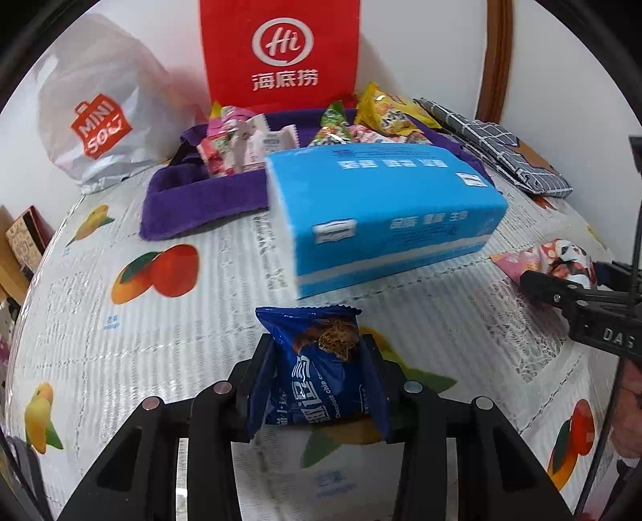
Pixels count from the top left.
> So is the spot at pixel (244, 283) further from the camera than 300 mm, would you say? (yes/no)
no
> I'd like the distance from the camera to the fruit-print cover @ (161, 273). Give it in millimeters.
156 mm
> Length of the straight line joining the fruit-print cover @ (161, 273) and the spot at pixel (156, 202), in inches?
2.3 in
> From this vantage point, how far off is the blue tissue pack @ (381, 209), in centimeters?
11.0 cm
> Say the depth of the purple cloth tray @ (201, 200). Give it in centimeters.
16.5 cm
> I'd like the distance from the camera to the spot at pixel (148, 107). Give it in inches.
8.3 in
